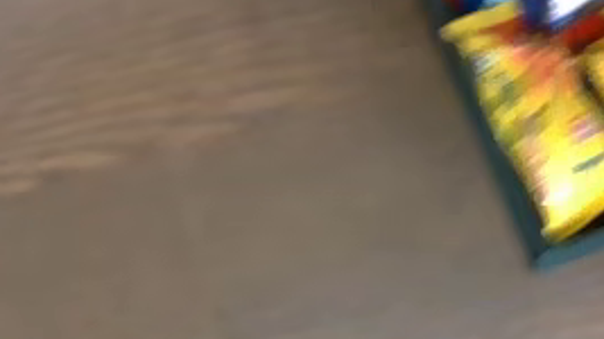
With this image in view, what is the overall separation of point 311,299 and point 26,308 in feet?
0.597

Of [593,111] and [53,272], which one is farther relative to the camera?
[53,272]

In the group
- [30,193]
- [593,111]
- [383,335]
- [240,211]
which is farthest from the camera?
[30,193]

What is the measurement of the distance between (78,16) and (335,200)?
0.228m

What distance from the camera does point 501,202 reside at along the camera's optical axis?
0.415m

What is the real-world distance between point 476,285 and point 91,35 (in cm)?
30.6

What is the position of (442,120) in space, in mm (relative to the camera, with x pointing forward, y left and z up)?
(436, -85, 29)

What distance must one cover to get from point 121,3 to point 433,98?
227mm

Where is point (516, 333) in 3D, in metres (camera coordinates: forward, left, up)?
(0.398, -0.118, -0.090)

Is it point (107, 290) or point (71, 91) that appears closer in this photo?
point (107, 290)

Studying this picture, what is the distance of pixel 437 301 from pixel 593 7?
0.181 metres

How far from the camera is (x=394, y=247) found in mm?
426

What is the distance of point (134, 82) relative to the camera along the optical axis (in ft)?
1.628

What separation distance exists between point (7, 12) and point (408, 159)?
1.010ft

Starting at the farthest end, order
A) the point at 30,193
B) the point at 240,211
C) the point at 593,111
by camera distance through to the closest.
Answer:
1. the point at 30,193
2. the point at 240,211
3. the point at 593,111

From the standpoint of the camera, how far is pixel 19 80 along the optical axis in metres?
0.520

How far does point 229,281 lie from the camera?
0.447 metres

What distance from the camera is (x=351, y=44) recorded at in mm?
462

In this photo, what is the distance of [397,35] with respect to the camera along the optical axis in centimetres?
45.6

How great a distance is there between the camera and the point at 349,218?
17.21 inches

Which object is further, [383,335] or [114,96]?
[114,96]

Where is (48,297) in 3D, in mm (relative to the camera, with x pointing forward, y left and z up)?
(476, 155, -78)

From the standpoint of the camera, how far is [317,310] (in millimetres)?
430
